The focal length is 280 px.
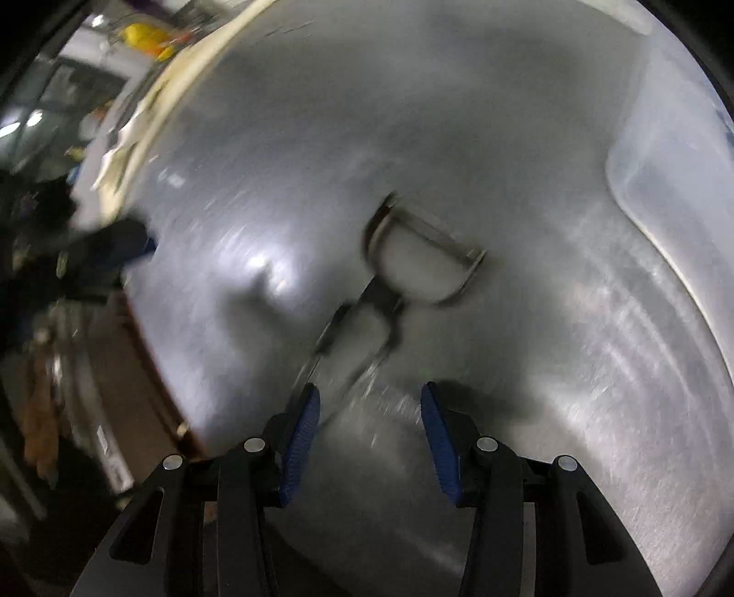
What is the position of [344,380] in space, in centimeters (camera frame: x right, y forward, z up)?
(-0.9, 12.6, -3.1)

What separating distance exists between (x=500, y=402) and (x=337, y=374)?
0.07 m

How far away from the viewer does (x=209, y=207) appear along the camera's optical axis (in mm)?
177

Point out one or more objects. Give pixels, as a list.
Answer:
- steel table (527, 137)
- metal peeler (413, 271)

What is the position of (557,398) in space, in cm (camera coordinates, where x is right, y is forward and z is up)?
(7.8, 9.0, -3.4)

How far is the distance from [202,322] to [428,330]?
0.15m

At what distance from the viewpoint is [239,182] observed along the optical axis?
166 mm

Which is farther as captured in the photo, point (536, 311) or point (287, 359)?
point (287, 359)

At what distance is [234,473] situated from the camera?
5.9cm

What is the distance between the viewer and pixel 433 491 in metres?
0.10

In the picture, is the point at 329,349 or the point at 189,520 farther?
the point at 329,349

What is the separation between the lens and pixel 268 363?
0.474ft

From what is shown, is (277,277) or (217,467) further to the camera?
(277,277)

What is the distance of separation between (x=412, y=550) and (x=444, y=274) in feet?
0.45

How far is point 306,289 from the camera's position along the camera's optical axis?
0.14 m

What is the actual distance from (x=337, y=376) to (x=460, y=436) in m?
0.07

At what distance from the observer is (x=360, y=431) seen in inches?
4.76

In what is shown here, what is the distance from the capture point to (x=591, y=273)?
8.7 centimetres
